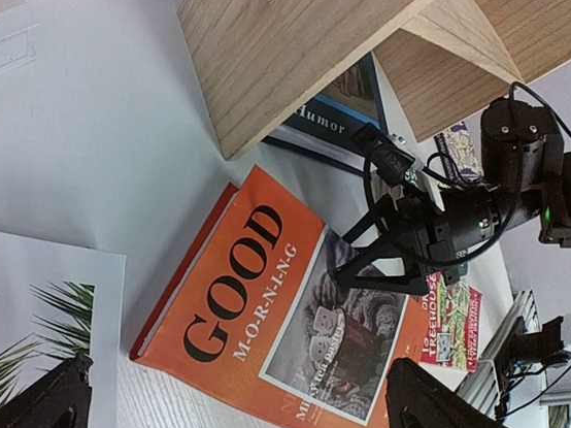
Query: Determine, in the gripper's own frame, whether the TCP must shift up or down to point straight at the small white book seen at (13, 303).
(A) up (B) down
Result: B
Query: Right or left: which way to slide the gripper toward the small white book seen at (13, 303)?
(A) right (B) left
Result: B
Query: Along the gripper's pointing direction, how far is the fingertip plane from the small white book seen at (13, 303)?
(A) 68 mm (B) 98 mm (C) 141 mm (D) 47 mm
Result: A
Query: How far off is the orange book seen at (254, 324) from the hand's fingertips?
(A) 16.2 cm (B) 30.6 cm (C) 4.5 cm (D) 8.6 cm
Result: A
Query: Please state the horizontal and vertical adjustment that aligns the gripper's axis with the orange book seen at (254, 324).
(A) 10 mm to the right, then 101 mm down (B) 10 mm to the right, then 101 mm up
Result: A
